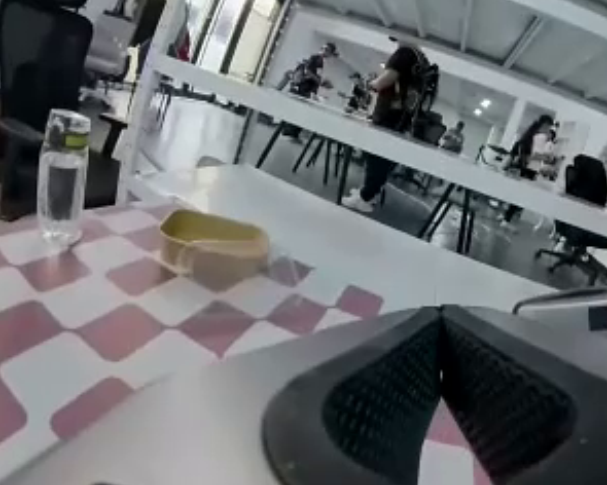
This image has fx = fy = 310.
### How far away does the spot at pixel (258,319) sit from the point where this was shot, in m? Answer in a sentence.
The range from the camera to the spot at pixel (258,319) is 0.448 m.

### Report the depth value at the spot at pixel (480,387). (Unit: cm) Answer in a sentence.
The spot at pixel (480,387) appears at a camera distance of 8.1 cm.

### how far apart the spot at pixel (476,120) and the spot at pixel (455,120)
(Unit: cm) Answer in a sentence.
The segment joining the spot at pixel (476,120) and the spot at pixel (455,120) has a length of 38.0 cm.

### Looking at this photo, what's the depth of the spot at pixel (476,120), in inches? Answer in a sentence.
Looking through the camera, the spot at pixel (476,120) is about 178.2 in away.

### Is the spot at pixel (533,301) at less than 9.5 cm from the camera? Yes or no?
No

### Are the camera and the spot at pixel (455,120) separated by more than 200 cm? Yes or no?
Yes

